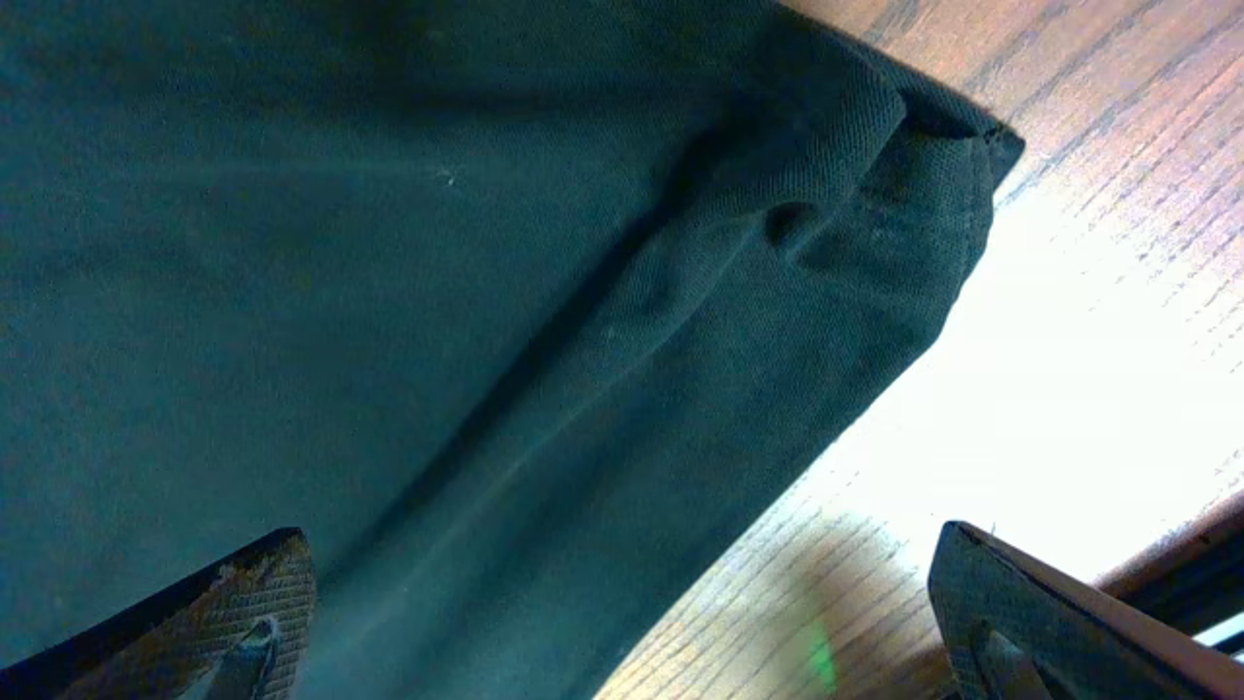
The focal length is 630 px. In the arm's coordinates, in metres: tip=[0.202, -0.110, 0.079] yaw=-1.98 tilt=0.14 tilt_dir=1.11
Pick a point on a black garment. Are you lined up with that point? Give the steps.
Black garment: at (477, 271)
Where the gripper would land: (662, 340)
Error right in the picture ≈ -0.053 m
Error up in the picture ≈ 0.016 m
Picture right, in the arm's axes = (cos(yaw), sin(yaw)) = (cos(-1.98), sin(-1.98)) = (-0.398, -0.917)
Picture up, in the arm's axes = (-sin(yaw), cos(yaw)) = (0.917, -0.398)
Move = error right * picture right + error up * picture up = -0.053 * (-0.398, -0.917) + 0.016 * (0.917, -0.398) = (0.036, 0.042) m
New position = tip + move = (0.202, -0.110) + (0.036, 0.042) = (0.238, -0.068) m
Length of the move = sqrt(0.036^2 + 0.042^2) = 0.055 m
Lined up (within 0.02 m)? 0.055 >= 0.02, so no
